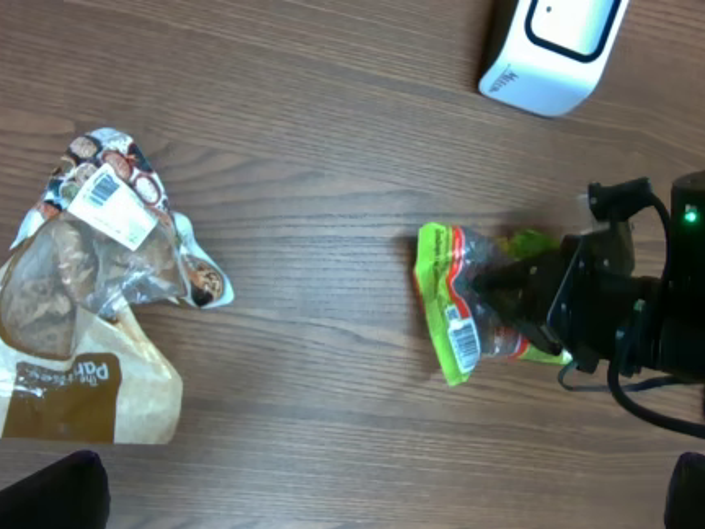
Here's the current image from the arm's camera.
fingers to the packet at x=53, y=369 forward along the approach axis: 21.8 centimeters
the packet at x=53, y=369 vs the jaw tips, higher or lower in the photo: Higher
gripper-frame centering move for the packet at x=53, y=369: Left by 21.5 centimeters, then down by 12.4 centimeters
